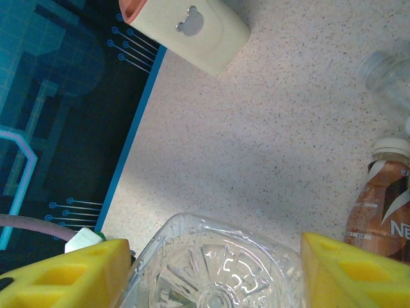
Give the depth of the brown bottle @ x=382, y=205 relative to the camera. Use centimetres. 23.2
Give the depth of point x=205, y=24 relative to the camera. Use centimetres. 42.6
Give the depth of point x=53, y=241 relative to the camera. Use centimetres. 69.5
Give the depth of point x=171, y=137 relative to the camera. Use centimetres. 58.2
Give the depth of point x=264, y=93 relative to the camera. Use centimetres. 42.5
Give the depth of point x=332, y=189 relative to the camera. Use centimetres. 31.3
